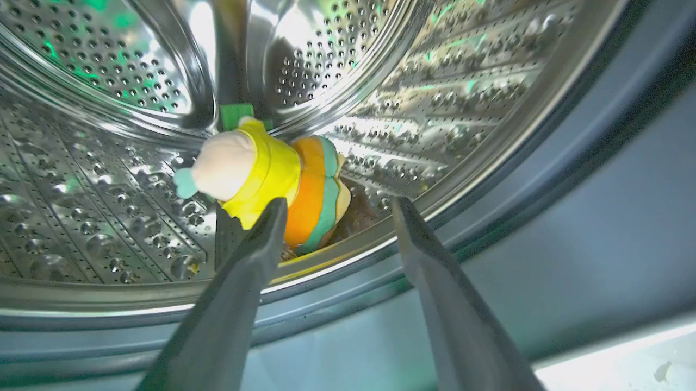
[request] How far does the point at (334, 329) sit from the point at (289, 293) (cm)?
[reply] Just about 4.2 cm.
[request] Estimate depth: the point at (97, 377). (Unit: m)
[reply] Approximately 0.132 m.
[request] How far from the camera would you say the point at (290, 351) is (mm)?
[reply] Looks like 162 mm.
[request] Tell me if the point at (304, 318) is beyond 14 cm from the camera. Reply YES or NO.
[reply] YES
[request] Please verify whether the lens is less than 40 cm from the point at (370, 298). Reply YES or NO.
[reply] YES
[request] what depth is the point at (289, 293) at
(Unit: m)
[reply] Depth: 0.186 m.
